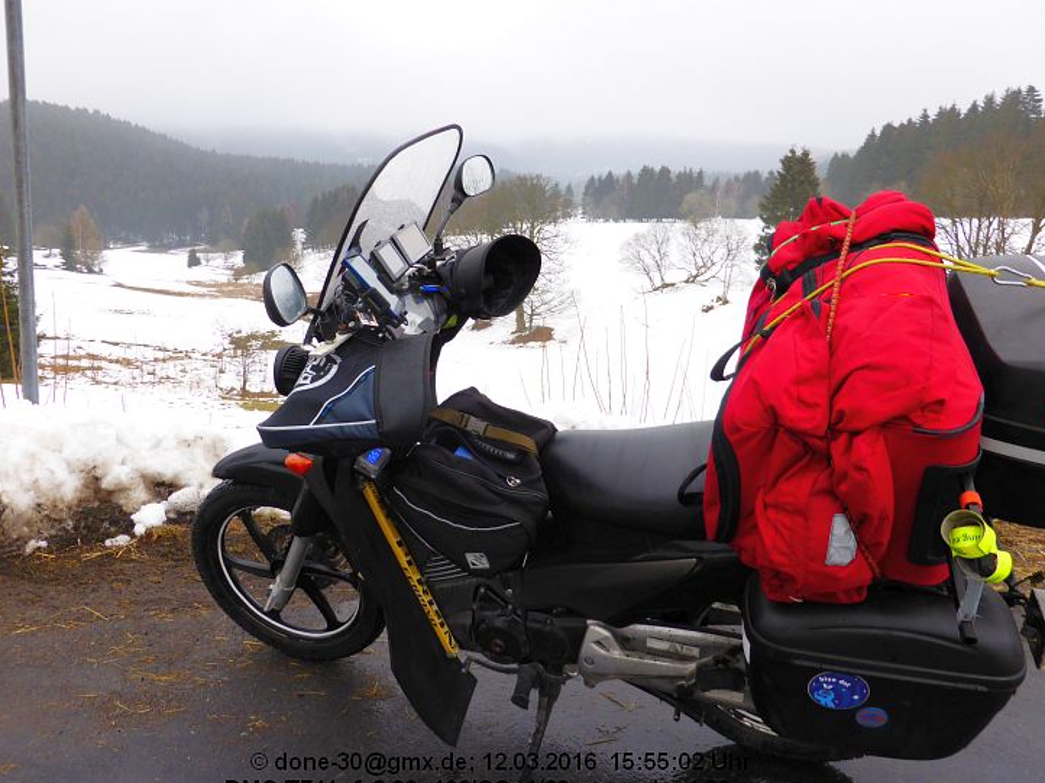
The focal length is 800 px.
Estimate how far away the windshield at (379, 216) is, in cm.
158.3
